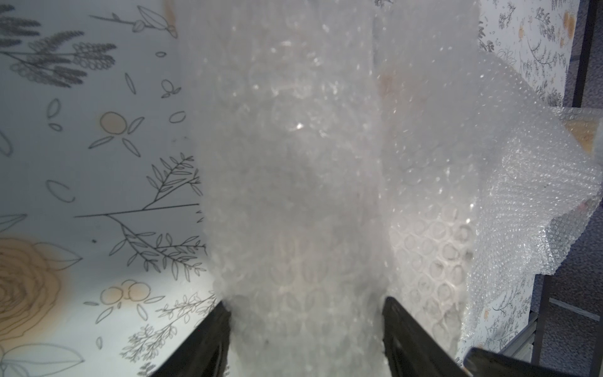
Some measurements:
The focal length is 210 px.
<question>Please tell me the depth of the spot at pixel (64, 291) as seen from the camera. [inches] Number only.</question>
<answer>3.7</answer>
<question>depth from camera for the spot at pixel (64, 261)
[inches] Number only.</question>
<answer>3.6</answer>
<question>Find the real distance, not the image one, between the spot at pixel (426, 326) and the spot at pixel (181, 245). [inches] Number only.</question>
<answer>6.2</answer>
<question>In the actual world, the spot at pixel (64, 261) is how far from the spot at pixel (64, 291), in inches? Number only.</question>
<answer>0.5</answer>
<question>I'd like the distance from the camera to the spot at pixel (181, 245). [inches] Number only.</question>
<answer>4.5</answer>
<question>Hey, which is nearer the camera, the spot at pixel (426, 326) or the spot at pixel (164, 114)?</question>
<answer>spot at pixel (164, 114)</answer>
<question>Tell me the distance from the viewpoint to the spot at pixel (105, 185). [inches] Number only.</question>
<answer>3.8</answer>
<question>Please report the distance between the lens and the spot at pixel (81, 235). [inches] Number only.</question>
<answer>3.7</answer>
